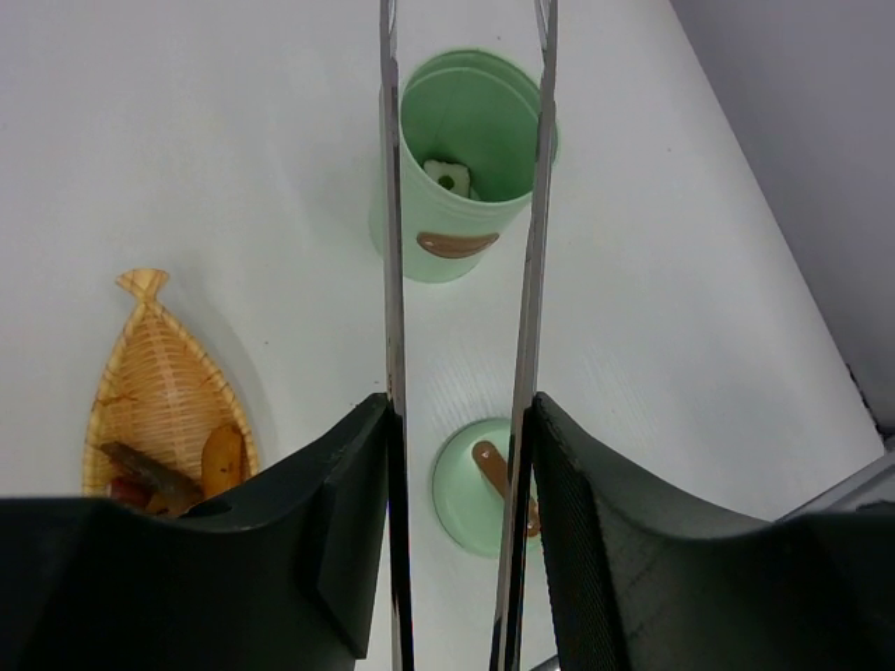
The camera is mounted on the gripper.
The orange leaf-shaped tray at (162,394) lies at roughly 38.6 centimeters from the camera.
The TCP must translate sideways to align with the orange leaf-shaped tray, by 21.0 centimeters left.
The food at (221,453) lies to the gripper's left.
